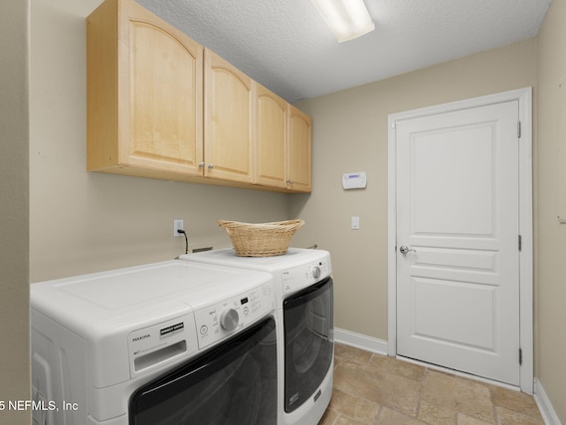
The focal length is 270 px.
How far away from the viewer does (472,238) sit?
78.5 inches

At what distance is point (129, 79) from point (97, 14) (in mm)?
398

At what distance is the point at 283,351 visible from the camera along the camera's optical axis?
1.20 m

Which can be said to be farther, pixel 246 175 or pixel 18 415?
pixel 246 175

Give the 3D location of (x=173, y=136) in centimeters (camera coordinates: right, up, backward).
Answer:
(-57, 39, -142)

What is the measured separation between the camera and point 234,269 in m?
1.31

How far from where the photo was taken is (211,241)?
2.05 metres

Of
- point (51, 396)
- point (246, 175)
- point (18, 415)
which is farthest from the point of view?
point (246, 175)

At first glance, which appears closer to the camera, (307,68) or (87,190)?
(87,190)

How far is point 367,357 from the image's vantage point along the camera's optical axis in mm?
2273

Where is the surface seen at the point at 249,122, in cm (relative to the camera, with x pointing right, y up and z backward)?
(-23, 62, -190)

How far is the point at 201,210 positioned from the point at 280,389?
1269 millimetres

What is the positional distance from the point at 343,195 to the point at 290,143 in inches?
27.3

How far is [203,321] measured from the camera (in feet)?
2.65

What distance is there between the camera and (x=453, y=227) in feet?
6.74

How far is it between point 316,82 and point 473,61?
120 centimetres

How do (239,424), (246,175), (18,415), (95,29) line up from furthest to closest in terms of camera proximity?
(246,175) → (95,29) → (239,424) → (18,415)

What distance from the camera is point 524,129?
5.97 ft

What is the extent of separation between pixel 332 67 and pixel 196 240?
172 centimetres

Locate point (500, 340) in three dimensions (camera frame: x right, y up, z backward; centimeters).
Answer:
(155, -91, -190)

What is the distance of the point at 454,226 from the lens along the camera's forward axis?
2050mm

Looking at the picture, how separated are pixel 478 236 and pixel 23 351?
2404mm

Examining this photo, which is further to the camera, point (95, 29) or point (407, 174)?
point (407, 174)
